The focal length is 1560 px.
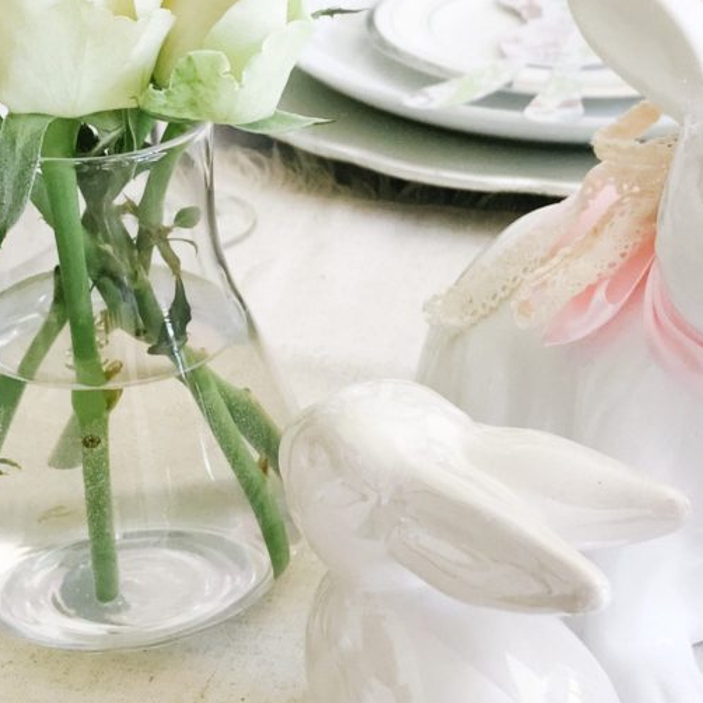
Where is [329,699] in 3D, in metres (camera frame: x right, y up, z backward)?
(-0.01, -0.10, -0.46)

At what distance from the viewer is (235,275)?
0.80 m

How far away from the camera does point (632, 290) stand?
1.58ft

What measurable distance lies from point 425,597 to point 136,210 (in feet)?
0.52

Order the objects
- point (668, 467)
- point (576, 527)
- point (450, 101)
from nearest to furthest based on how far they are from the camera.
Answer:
point (576, 527)
point (668, 467)
point (450, 101)

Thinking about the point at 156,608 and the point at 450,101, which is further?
the point at 450,101

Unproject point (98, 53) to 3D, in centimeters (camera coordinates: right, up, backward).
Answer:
(-7, 8, -41)

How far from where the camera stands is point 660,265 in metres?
0.46

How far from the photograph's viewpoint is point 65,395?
0.52m

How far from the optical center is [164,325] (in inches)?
20.5

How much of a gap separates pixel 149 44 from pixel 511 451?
0.15 meters

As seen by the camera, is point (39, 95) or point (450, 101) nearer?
point (39, 95)

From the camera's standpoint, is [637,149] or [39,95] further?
[637,149]

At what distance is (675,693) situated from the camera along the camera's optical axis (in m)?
0.51

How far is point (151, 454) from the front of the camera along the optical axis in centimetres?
53

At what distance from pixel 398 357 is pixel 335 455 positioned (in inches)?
12.8

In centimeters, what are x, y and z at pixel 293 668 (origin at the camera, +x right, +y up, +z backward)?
(-2, -11, -54)

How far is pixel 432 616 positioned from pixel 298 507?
0.05 meters

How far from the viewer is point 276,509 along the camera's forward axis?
55cm

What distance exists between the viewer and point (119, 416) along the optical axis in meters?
0.52

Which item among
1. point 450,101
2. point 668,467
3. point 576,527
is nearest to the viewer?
point 576,527

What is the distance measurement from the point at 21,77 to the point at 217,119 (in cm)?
6

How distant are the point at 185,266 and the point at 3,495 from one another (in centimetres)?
10
